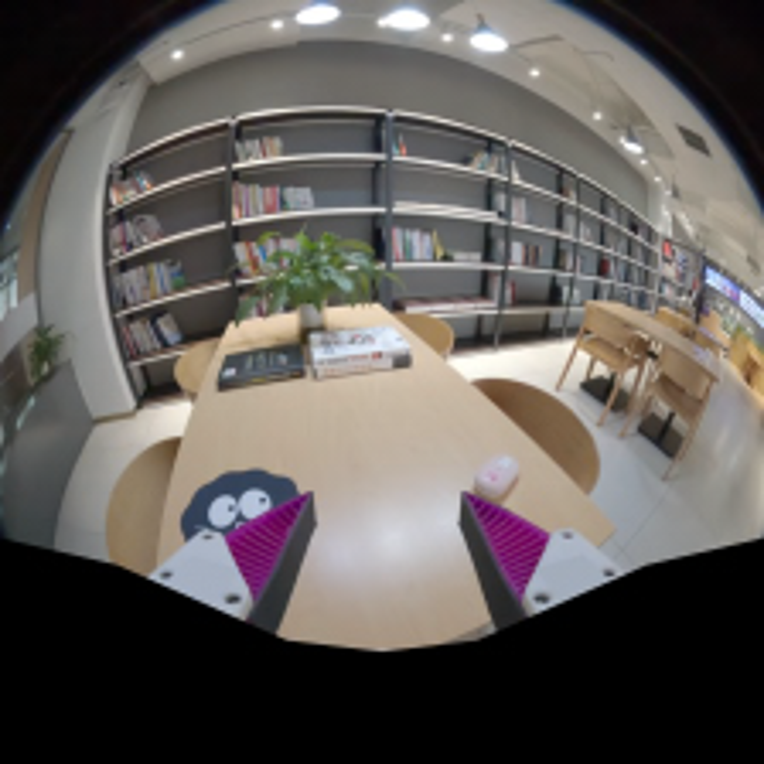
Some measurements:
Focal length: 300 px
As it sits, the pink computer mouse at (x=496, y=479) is 37 mm tall.
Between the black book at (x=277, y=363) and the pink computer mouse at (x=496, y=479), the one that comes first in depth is the pink computer mouse.
